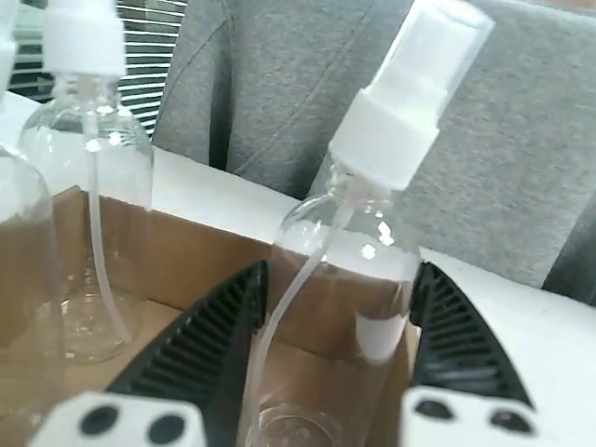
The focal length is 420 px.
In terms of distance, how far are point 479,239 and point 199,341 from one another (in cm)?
23.8

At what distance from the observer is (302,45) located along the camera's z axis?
1.028ft

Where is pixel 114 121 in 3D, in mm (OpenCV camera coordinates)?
(-62, -33, 136)

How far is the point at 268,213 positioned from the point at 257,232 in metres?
0.030

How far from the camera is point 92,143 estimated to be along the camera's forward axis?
0.434ft

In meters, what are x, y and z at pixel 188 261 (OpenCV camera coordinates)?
(-0.053, 0.017, 0.190)

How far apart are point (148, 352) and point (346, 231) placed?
2.14 inches

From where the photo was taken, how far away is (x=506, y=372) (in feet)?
0.274

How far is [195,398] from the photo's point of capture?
0.271ft

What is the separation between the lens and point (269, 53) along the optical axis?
1.085 ft

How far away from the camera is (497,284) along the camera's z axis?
0.954 ft

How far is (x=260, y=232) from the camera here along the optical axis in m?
0.297

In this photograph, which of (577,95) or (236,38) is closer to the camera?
(577,95)

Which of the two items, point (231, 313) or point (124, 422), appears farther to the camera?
point (231, 313)

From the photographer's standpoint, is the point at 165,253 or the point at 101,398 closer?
the point at 101,398

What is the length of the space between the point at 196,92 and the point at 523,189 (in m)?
0.289

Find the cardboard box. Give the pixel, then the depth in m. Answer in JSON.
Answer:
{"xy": [186, 250], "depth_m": 0.187}

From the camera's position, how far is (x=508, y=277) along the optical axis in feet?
0.946
